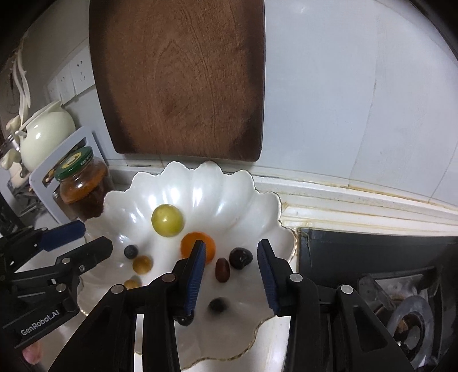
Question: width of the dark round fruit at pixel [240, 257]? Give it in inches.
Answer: It's about 1.1in across.

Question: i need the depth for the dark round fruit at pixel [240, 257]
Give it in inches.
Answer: That's 8.0in.

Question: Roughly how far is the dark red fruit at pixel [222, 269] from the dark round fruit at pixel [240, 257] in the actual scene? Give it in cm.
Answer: Just about 2.6cm.

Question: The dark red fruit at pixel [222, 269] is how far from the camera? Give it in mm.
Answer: 198mm from the camera.

